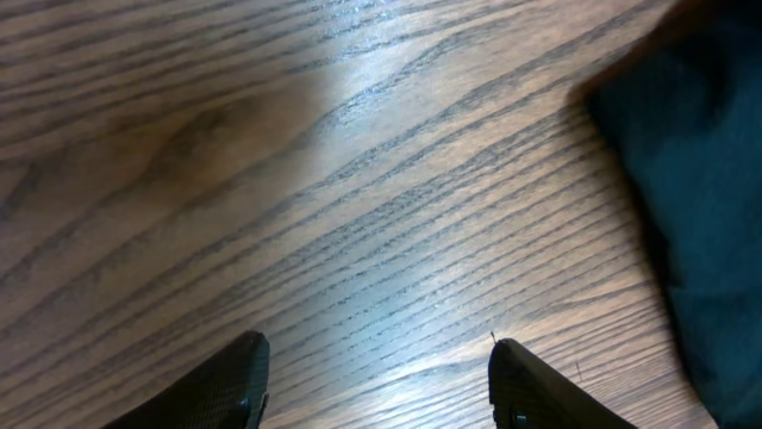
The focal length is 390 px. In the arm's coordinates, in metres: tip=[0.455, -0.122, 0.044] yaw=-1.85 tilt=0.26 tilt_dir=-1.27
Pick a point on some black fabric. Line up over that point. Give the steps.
Black fabric: pixel (675, 112)
Spot straight below the gripper: (349, 267)
Gap right in the image ≈ 0.120 m
Gap up in the image ≈ 0.055 m
Image right, in the arm's axes = (cos(yaw), sin(yaw)) = (cos(-1.85), sin(-1.85)) = (-0.276, -0.961)
Image up, in the arm's axes = (-sin(yaw), cos(yaw)) = (0.961, -0.276)
Move = gap right · image right + gap up · image up = 0.120 · (-0.276, -0.961) + 0.055 · (0.961, -0.276) = (0.020, -0.131) m
Goal = tip + move = (0.455, -0.122) + (0.020, -0.131) = (0.475, -0.253) m
Distance to move = √(0.020² + (-0.131)²) = 0.133 m
Lined up before the move (within 0.02 m)? 0.133 ≥ 0.02, so no
